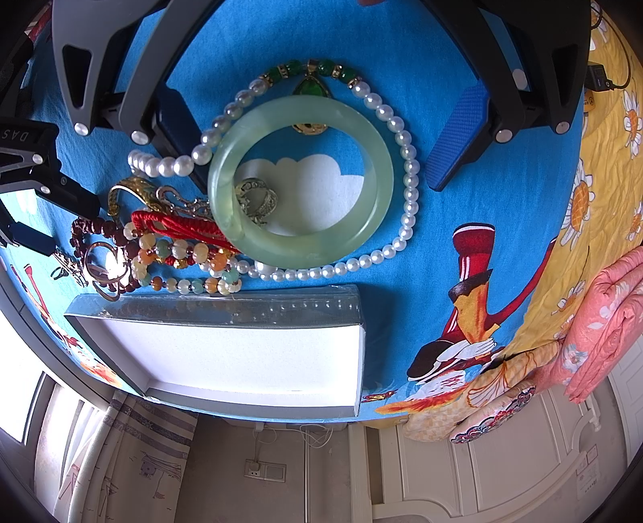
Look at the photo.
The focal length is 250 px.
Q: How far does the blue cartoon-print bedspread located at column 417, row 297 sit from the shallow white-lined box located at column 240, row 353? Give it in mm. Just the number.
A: 154
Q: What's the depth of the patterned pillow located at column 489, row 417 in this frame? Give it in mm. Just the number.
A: 533
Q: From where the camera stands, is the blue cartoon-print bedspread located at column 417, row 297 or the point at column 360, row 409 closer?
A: blue cartoon-print bedspread located at column 417, row 297
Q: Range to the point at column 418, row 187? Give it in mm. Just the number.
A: 116
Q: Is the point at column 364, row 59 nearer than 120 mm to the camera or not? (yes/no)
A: Yes
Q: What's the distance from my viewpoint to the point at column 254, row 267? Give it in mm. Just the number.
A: 137
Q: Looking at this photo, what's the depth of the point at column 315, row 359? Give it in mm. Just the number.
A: 202
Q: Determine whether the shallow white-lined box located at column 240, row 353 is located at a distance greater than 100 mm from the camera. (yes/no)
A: Yes
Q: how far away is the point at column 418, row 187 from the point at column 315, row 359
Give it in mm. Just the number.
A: 160
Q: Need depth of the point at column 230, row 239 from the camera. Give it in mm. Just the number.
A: 101
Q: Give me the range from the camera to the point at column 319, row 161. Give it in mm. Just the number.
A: 109
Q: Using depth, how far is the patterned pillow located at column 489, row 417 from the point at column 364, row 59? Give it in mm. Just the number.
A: 910
